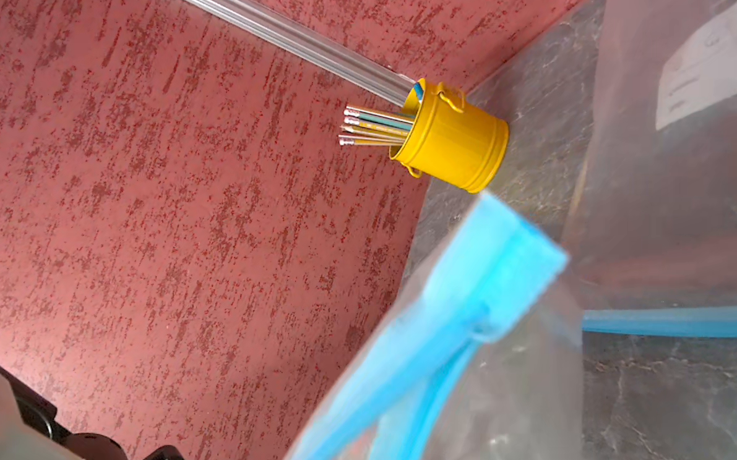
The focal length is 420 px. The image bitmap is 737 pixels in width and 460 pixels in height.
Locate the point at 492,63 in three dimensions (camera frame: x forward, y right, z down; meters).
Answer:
(0.640, 0.187, -0.231)

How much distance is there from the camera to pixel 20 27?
2.078 ft

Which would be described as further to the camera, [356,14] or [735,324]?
[356,14]

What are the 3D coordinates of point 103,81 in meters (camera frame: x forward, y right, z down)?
(0.655, -0.396, -0.204)

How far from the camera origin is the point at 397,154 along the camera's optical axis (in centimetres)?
49.6

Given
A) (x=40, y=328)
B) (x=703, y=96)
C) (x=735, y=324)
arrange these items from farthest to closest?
(x=40, y=328), (x=703, y=96), (x=735, y=324)

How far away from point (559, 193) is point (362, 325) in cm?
44.6

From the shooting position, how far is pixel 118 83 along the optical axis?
0.661 m

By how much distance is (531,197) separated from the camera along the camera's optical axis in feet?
1.342

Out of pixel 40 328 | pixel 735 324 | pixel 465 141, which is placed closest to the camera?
pixel 735 324

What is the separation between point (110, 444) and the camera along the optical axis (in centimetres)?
24.3

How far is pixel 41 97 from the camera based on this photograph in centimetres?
63.2

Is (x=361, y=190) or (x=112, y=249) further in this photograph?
(x=361, y=190)

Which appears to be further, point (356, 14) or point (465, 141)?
point (356, 14)

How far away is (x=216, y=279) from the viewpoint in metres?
0.674

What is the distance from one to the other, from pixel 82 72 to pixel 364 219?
47.1cm

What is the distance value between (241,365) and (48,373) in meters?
0.262

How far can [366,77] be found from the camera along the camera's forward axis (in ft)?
2.446

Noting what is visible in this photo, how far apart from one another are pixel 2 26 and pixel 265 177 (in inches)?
15.70

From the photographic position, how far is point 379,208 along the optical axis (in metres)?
0.757

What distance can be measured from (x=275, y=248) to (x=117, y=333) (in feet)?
0.855

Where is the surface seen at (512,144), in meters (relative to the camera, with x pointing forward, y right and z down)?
(0.484, 0.167, -0.091)

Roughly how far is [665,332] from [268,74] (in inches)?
26.21
